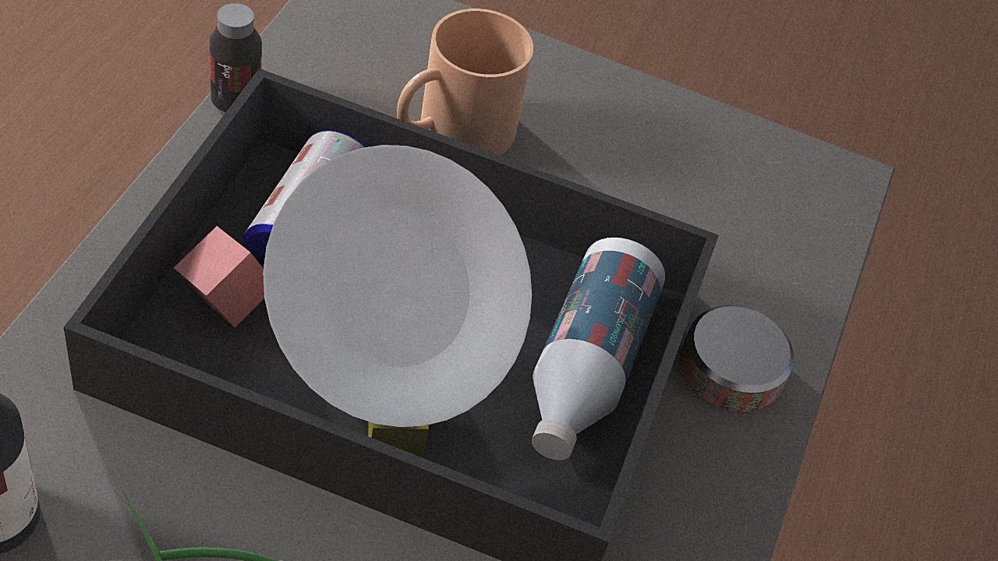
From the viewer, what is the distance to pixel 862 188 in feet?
4.184

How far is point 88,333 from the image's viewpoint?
37.99 inches

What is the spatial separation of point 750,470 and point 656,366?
0.111 metres

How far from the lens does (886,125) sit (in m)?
2.601

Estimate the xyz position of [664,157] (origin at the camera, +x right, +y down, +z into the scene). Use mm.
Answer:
(150, -111, 1265)

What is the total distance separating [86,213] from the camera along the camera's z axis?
86.53 inches

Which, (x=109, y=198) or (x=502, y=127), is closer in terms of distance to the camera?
(x=502, y=127)

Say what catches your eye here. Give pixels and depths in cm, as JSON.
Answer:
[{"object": "mug", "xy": [469, 94], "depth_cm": 116.9}, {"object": "bottle", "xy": [594, 341], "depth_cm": 102.9}]

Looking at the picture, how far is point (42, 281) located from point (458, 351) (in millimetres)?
1260

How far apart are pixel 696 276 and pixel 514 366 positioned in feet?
0.516

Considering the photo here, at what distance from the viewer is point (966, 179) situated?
2.536 metres

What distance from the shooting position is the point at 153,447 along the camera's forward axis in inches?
39.40

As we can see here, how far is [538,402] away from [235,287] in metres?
0.241

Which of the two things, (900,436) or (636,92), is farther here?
(900,436)

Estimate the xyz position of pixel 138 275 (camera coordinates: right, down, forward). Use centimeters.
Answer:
(-26.8, -0.4, 104.2)

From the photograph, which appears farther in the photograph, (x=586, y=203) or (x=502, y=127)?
(x=502, y=127)

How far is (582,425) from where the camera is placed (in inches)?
39.99

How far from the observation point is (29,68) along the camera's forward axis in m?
2.383
